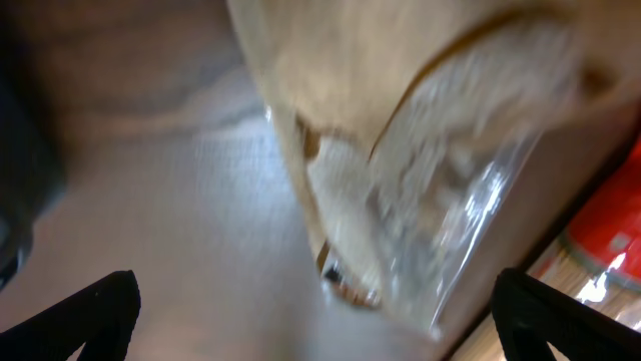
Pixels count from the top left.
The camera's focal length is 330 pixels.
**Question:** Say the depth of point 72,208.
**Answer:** about 20.1 cm

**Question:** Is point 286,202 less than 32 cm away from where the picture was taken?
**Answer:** yes

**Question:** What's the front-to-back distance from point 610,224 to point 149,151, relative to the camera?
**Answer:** about 3.6 cm

